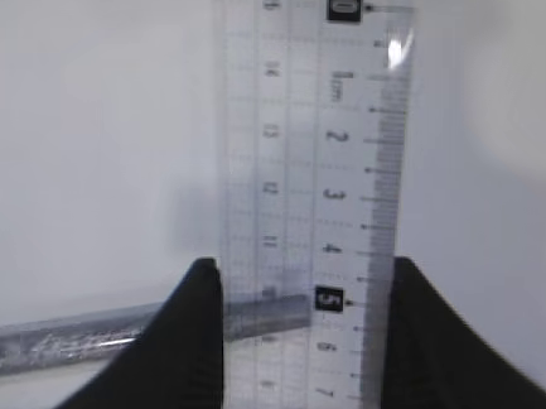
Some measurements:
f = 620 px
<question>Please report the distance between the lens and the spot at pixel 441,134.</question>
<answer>25.4 cm</answer>
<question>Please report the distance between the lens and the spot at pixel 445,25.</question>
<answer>25.9 cm</answer>
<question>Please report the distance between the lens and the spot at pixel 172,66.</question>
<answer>25.6 cm</answer>
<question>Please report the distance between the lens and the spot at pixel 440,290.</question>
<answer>24.8 cm</answer>
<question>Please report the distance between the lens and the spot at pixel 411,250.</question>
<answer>24.9 cm</answer>
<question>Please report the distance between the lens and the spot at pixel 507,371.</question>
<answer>8.1 cm</answer>
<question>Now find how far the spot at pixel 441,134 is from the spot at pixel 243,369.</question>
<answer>16.0 cm</answer>
